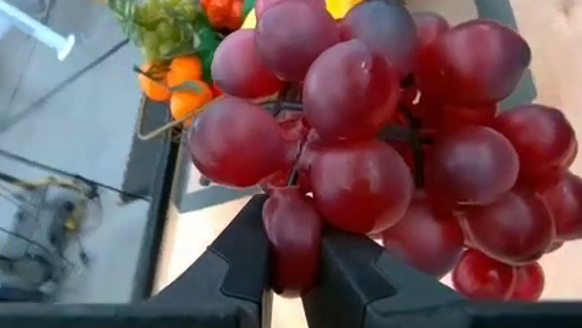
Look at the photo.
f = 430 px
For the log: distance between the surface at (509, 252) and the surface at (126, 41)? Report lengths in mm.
3568 millimeters.
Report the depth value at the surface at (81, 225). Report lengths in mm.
2484 millimeters.
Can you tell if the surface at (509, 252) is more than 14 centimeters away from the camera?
No.
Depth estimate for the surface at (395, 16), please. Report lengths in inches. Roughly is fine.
4 inches.
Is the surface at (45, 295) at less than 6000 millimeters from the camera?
Yes.
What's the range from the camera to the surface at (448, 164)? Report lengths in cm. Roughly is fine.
10 centimeters.
